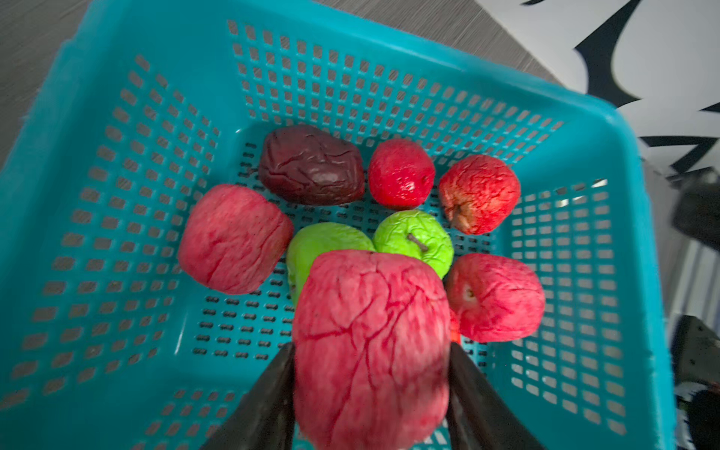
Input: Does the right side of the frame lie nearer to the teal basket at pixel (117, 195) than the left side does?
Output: no
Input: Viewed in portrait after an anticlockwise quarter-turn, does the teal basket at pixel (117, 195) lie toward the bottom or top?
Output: bottom
